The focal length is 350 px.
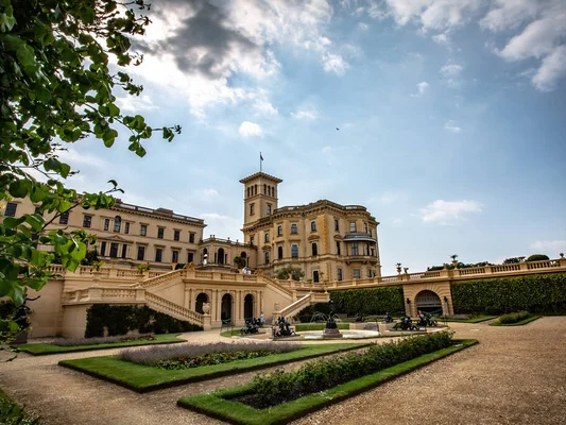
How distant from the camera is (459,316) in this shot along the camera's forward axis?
29130 mm

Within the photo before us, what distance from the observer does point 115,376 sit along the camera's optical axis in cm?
974

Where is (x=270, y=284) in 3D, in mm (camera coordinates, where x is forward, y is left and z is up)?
(35895, 1283, -7376)

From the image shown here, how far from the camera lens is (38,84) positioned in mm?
2697

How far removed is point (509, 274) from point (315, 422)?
28.9 m

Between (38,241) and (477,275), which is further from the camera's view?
(477,275)

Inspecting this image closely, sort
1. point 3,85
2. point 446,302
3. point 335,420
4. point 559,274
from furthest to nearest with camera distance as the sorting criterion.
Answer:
point 446,302
point 559,274
point 335,420
point 3,85

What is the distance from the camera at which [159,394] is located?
831 centimetres

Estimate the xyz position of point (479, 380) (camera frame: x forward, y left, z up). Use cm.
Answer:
(853, -489, -419)

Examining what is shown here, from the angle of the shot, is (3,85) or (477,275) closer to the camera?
(3,85)

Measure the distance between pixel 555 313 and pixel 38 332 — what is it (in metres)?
36.7

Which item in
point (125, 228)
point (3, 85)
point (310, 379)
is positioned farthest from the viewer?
point (125, 228)

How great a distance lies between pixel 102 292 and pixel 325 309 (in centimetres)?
2252

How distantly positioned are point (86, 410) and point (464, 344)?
13.2 metres

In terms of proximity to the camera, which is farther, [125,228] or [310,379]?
[125,228]

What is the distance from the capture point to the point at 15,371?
1176 cm

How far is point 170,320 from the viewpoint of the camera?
24.7 m

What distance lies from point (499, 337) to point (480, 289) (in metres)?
15.2

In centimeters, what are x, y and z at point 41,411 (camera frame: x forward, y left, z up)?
(733, 495, -410)

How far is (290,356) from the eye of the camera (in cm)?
1233

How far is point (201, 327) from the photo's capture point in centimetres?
2683

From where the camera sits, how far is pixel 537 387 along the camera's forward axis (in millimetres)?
7710

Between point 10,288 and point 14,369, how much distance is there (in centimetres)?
1334
